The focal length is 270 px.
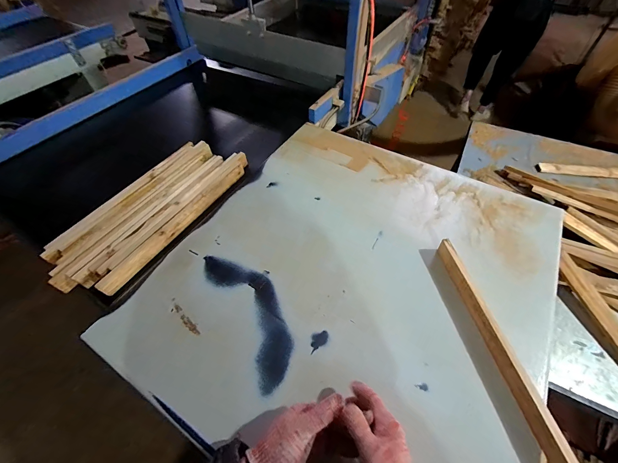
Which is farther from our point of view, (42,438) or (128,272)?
(42,438)

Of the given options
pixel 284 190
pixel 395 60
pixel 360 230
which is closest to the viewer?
pixel 360 230

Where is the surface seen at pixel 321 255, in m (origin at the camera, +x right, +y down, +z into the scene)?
(0.030, 0.059, 0.667)

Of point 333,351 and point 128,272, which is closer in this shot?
point 333,351

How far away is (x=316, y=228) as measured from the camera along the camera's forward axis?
2.326 ft

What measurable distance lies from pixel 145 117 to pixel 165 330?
107.7 centimetres

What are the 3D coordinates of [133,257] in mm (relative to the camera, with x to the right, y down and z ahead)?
(-421, 63, 654)

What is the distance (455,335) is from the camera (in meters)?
0.551

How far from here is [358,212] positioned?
0.756m

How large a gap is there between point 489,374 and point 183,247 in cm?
73.1

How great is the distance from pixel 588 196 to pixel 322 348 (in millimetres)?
1206

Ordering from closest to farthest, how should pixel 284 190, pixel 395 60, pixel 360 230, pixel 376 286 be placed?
pixel 376 286 < pixel 360 230 < pixel 284 190 < pixel 395 60

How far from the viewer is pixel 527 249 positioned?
66.9 centimetres

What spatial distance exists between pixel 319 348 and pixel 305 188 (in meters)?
0.456

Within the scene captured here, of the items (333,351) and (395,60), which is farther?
(395,60)

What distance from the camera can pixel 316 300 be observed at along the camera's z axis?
0.610 meters

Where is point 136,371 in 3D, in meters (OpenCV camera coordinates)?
(-0.341, 0.277, 0.538)

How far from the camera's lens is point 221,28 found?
138.2cm

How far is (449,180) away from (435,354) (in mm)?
529

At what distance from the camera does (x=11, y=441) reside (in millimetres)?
1177

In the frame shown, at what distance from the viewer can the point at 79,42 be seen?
5.142ft

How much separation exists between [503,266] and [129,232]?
93.0 cm

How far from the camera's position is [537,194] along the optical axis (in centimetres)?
103.3
